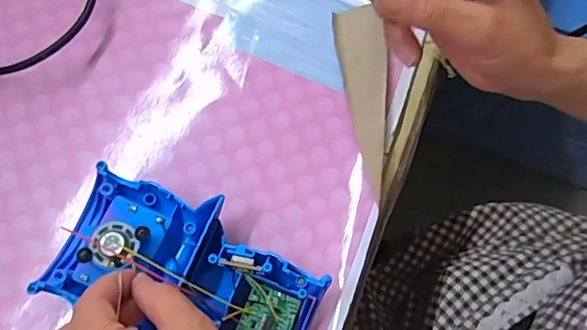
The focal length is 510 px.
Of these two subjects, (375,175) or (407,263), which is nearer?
(375,175)

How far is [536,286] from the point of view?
40.3 cm

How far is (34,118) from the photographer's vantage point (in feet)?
1.18

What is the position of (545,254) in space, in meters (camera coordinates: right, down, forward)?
(0.220, 0.078, 0.440)

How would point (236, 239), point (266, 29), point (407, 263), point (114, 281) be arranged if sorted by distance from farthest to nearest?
point (407, 263), point (266, 29), point (236, 239), point (114, 281)

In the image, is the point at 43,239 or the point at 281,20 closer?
the point at 43,239

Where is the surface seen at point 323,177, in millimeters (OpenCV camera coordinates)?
(21, 8, 347)

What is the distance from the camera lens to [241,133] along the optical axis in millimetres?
354

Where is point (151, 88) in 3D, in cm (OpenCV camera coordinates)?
(-10.0, -5.4, 36.6)

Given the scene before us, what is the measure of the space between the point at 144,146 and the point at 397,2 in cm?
20.0

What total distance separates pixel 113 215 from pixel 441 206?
967 millimetres

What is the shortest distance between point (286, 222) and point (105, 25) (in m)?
0.20

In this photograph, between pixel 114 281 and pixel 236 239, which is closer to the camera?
pixel 114 281

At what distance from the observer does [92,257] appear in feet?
0.97

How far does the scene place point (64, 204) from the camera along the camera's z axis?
1.135 ft

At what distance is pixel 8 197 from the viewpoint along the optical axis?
0.35m

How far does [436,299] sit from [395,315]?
0.06 m

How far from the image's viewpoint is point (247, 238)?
1.107ft

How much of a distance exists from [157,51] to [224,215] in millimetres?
133

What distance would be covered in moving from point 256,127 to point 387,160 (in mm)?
93

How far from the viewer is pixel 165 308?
10.02 inches

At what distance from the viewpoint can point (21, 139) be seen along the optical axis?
1.169ft

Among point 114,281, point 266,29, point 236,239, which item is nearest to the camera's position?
point 114,281
